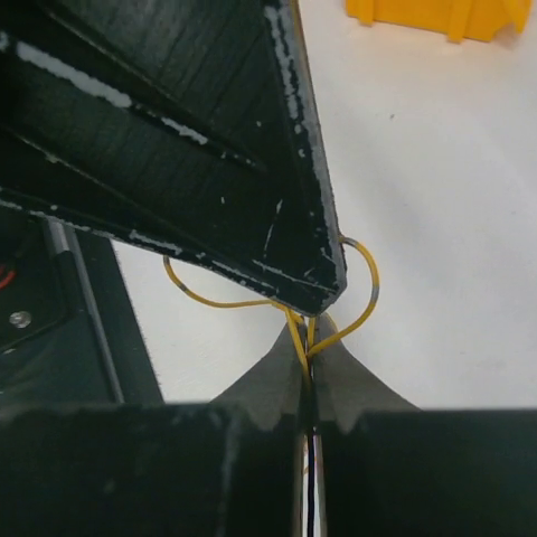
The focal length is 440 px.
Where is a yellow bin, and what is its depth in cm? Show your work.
Pixel: (474, 19)
Edges: (360, 21), (526, 21)
Size in pixels = 526 - 360 = 166 px
Actual size ≈ 14.9 cm
Distance = focal length * actual size / size in pixels = 440 * 14.9 / 166 = 39.5 cm
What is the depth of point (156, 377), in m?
0.331
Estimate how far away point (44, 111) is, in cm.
6.3
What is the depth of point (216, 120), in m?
0.071
